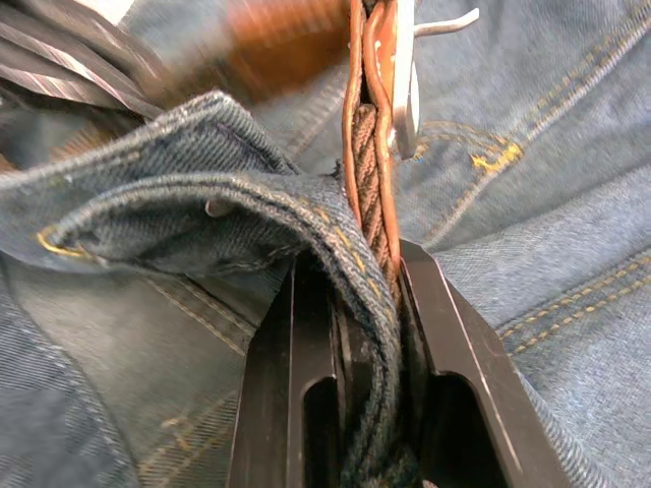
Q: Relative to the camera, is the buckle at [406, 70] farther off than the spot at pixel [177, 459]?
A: no
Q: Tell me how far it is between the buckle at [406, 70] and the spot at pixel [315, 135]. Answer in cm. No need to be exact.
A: 10 cm
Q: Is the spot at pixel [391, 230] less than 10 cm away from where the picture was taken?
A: yes
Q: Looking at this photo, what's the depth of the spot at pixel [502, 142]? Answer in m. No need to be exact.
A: 0.16 m
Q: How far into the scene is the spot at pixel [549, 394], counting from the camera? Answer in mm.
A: 108 mm
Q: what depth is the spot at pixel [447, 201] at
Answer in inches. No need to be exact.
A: 6 in
